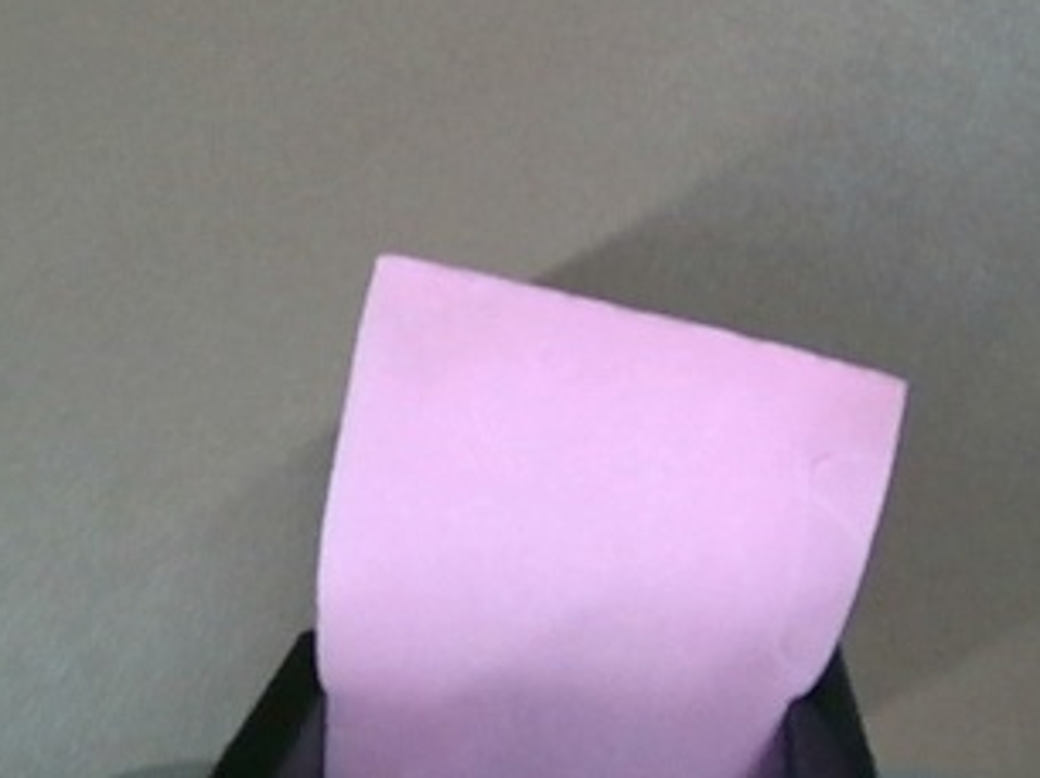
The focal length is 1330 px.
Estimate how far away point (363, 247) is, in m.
0.215
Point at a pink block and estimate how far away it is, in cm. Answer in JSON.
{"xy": [605, 513], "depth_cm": 14.2}
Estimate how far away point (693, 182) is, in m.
0.217
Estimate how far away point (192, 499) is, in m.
0.211
